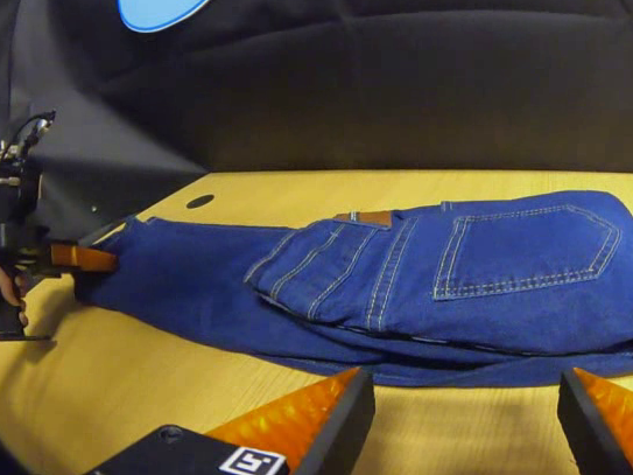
the spot at <442, 466> depth - 14.7 cm
more distant of the jeans seen at <456, 278> / the spot at <387, 16> - the spot at <387, 16>
the spot at <470, 30> depth - 33.2 cm
the spot at <278, 214> camera distance - 49.9 cm
proximity winner the spot at <489, 381> vs the spot at <480, 119> - the spot at <489, 381>
